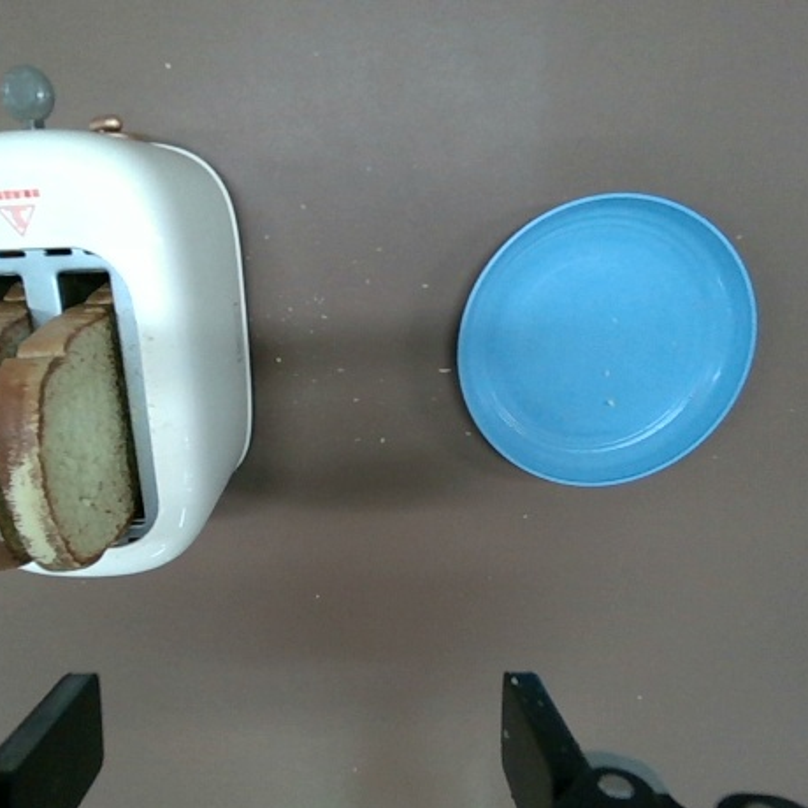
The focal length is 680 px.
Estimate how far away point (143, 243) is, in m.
0.30
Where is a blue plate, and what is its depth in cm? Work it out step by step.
Location: (612, 320)
Opposite edges: (497, 449), (715, 231)
Size in the image = sqrt((715 - 497)**2 + (449 - 231)**2) = 308 px
Physical size ~ 19.8 cm
Depth = focal length * physical size / size in the image = 680 * 19.8 / 308 = 43.7 cm
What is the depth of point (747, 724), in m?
0.58
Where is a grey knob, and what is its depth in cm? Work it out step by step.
Location: (27, 88)
Opposite edges: (28, 65), (28, 127)
Size in the image = 127 - 65 = 62 px
Physical size ~ 2.6 cm
Depth = focal length * physical size / size in the image = 680 * 2.6 / 62 = 28.5 cm
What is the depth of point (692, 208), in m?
0.45
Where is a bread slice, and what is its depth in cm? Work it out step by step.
Location: (57, 411)
Opposite edges: (44, 326), (82, 567)
Size in the image = sqrt((82 - 44)**2 + (567 - 326)**2) = 244 px
Physical size ~ 10.4 cm
Depth = focal length * physical size / size in the image = 680 * 10.4 / 244 = 29.0 cm
